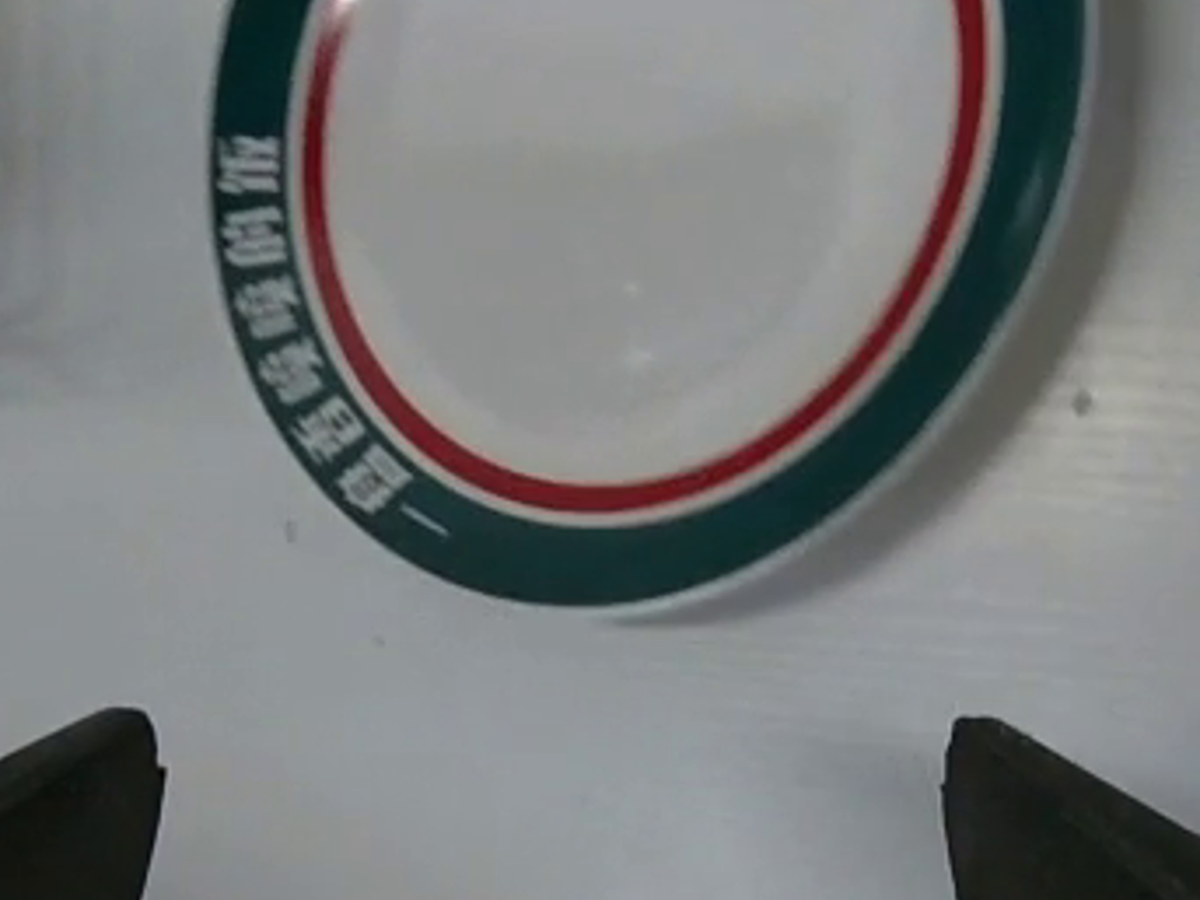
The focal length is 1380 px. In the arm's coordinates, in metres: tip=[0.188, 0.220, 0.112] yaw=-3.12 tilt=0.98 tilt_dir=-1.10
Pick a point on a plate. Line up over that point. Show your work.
Plate: pixel (655, 68)
Going straight down, the gripper lands at: (886, 676)
Offset right in the picture ≈ -0.043 m
Offset up in the picture ≈ 0.107 m
Picture right, in the arm's axes = (cos(yaw), sin(yaw)) = (cos(-3.12), sin(-3.12)) = (-1.000, -0.022)
Picture up, in the arm's axes = (-sin(yaw), cos(yaw)) = (0.022, -1.000)
Move = offset right × picture right + offset up × picture up = -0.043 × (-1.000, -0.022) + 0.107 × (0.022, -1.000) = (0.045, -0.106) m
Goal = tip + move = (0.188, 0.220) + (0.045, -0.106) = (0.233, 0.114) m
Length of the move = √(0.045² + (-0.106)²) = 0.115 m
Already lined up (within 0.02 m)? 0.115 ≥ 0.02, so no
